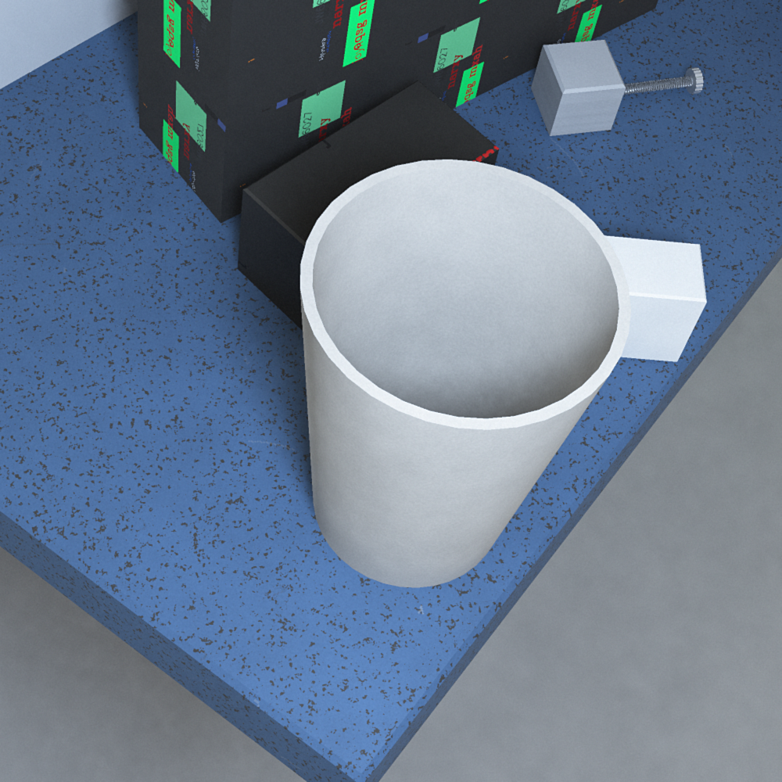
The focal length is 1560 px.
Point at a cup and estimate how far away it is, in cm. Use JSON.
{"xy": [453, 338], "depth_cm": 45.2}
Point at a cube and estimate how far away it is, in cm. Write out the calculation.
Position in the image: (577, 87)
Edge pixels: (573, 42), (582, 132)
Span in pixels = sqrt((582 - 573)**2 + (132 - 42)**2) = 90 px
Actual span ~ 3.2 cm
Distance from the camera = focal length * actual span / span in pixels = 1560 * 3.2 / 90 = 55.5 cm
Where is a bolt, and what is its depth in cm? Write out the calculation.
Position in the image: (686, 81)
Edge pixels: (625, 89), (702, 79)
Span in pixels = sqrt((702 - 625)**2 + (89 - 79)**2) = 78 px
Actual span ~ 3.0 cm
Distance from the camera = focal length * actual span / span in pixels = 1560 * 3.0 / 78 = 60.0 cm
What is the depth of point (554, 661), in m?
1.219
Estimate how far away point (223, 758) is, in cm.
114.4
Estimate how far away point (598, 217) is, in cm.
54.5
